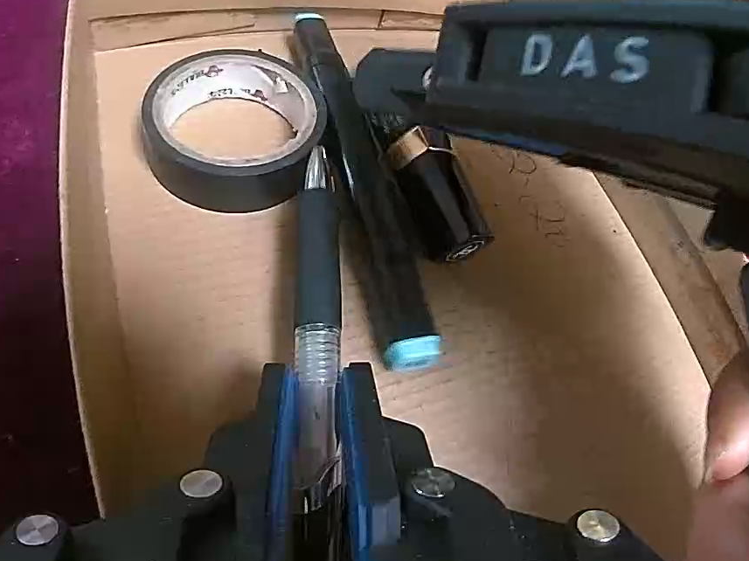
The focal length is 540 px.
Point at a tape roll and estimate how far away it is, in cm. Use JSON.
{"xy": [202, 179], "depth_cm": 15.3}
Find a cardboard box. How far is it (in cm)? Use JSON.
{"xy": [566, 391], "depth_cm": 15.2}
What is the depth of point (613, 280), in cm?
18.2
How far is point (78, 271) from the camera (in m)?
0.112
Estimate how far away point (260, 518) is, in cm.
7.6
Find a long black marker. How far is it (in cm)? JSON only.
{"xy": [401, 321], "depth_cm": 13.6}
